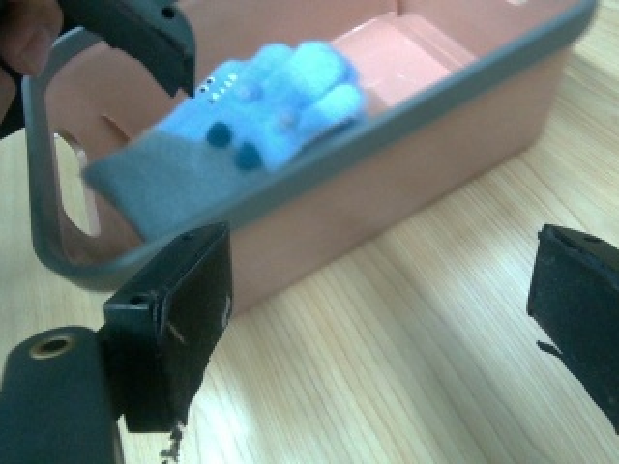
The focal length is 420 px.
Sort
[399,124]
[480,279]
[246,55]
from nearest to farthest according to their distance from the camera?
[399,124] → [480,279] → [246,55]

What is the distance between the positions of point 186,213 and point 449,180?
0.443ft

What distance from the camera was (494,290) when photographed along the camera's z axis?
0.657ft

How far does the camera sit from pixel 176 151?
20.9 cm

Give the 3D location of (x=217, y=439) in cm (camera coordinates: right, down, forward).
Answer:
(-4.3, 9.9, 20.2)

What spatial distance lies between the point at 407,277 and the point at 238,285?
0.086m

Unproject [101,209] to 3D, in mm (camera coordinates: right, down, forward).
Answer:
(-110, -12, 231)

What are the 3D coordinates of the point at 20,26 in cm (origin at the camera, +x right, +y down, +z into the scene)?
(-8.2, -5.9, 12.5)

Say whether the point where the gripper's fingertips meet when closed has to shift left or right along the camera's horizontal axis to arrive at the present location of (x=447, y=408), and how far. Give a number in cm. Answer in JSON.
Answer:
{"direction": "right", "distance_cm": 4.4}

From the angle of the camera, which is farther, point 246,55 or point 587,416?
point 246,55

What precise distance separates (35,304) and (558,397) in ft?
0.978

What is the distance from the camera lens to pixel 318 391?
201 mm

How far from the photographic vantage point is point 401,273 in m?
0.219

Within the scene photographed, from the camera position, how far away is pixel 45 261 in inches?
6.60

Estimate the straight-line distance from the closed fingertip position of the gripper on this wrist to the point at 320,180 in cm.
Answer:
6.2

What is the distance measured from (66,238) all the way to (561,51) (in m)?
0.229

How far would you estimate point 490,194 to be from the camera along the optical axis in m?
0.228

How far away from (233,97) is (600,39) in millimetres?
243

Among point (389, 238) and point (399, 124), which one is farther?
point (389, 238)

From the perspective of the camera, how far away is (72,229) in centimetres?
19.6

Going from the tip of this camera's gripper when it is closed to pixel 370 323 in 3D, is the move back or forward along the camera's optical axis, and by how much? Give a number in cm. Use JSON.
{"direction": "forward", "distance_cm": 9.9}

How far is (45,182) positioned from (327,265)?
141 mm

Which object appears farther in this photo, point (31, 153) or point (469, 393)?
point (31, 153)

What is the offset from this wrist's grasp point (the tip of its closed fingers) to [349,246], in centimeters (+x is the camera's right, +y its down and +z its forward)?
(0.5, 0.1, 11.7)

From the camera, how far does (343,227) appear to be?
209 mm

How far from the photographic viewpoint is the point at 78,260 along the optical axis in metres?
0.175

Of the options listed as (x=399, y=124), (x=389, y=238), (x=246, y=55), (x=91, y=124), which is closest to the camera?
(x=399, y=124)
